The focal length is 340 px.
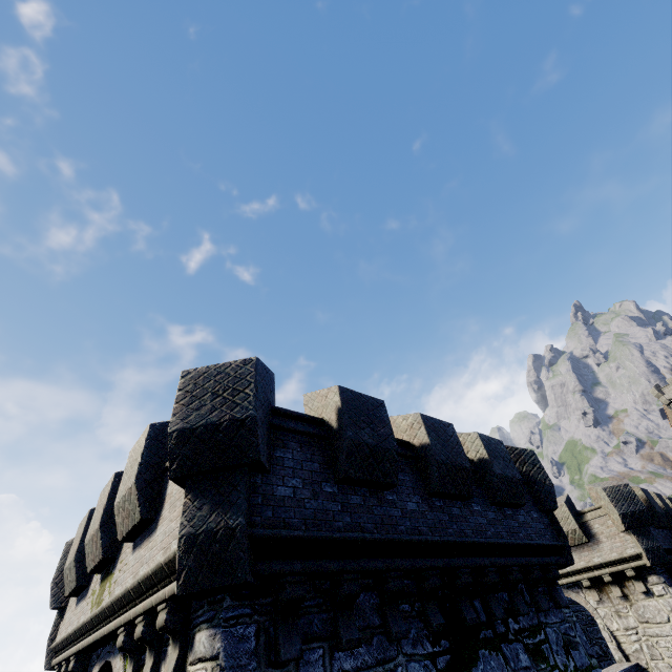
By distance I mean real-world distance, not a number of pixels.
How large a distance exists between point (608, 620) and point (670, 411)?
73.6 metres

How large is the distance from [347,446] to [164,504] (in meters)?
3.30

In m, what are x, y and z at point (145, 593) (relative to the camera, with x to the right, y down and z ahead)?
(-3.00, 4.06, 5.29)

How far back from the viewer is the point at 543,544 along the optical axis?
8.84m

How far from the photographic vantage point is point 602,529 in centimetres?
1616

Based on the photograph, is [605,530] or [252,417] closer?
[252,417]

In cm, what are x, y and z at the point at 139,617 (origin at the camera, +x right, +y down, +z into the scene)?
(-305, 437, 521)

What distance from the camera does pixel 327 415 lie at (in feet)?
22.2

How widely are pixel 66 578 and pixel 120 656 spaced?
4.47 metres

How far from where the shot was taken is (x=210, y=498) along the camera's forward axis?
4648mm

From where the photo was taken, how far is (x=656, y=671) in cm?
1374

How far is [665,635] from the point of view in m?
13.9

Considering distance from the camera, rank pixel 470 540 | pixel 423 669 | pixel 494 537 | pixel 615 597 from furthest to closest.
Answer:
pixel 615 597 → pixel 494 537 → pixel 470 540 → pixel 423 669

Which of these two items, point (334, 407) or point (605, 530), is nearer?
point (334, 407)

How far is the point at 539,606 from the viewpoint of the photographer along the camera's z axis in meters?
7.86

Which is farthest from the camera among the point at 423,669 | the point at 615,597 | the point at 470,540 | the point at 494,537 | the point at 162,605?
the point at 615,597

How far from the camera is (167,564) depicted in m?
4.68

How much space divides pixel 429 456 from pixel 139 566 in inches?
232

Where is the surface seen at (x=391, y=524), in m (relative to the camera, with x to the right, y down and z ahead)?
(1.00, 3.42, 6.11)

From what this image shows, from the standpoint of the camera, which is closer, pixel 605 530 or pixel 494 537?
pixel 494 537

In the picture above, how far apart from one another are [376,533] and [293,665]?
2.06 meters

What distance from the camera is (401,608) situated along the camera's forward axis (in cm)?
574

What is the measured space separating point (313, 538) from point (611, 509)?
59.0 feet
